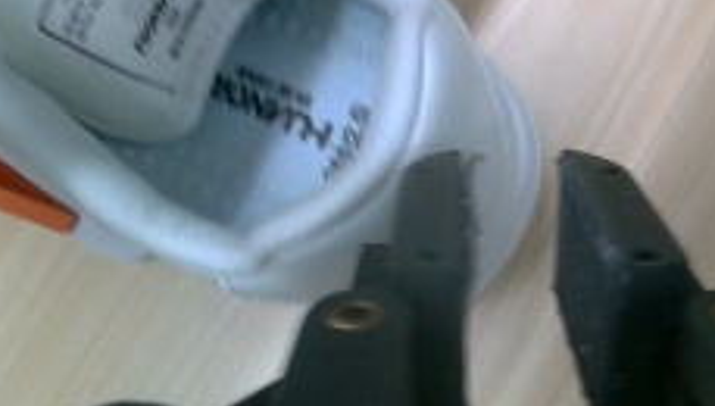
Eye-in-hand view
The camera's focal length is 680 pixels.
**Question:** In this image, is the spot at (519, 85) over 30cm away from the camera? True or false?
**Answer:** false

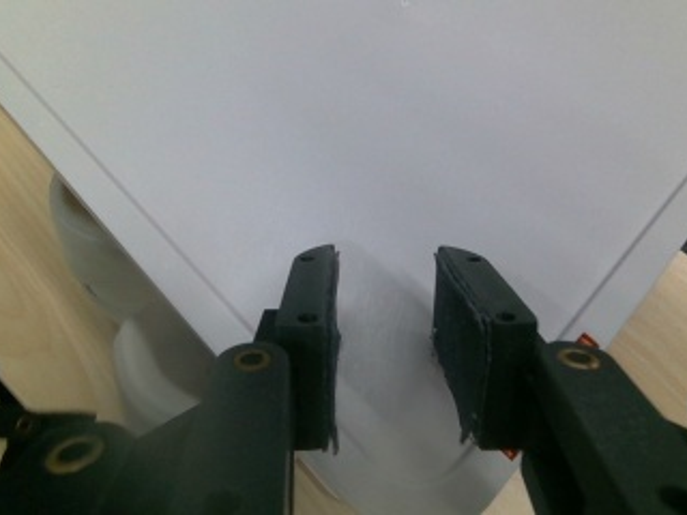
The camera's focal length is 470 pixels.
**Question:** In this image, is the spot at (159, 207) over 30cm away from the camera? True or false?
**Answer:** false

